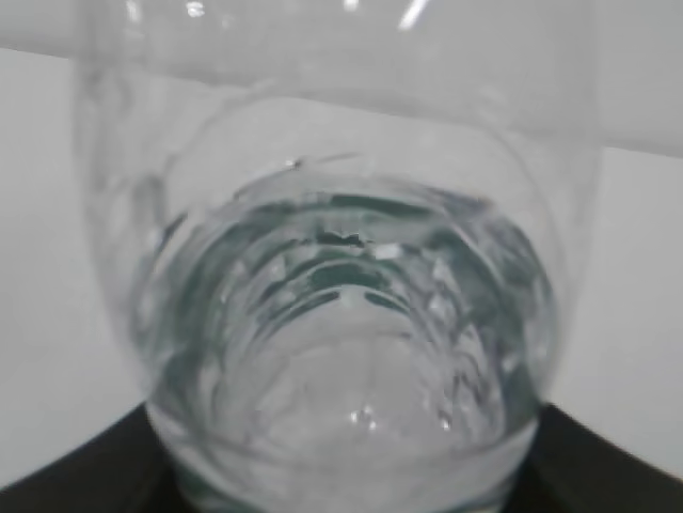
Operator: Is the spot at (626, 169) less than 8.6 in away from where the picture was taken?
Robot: nope
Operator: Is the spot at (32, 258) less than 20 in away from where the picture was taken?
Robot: yep
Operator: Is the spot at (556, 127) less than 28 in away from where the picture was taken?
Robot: yep
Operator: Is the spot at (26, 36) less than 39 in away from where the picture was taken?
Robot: yep
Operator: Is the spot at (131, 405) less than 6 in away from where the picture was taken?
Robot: nope
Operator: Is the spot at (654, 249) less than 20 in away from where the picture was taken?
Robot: yep
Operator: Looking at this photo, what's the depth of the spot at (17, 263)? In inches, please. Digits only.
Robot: 12.0
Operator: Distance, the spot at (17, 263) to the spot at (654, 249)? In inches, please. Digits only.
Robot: 14.8
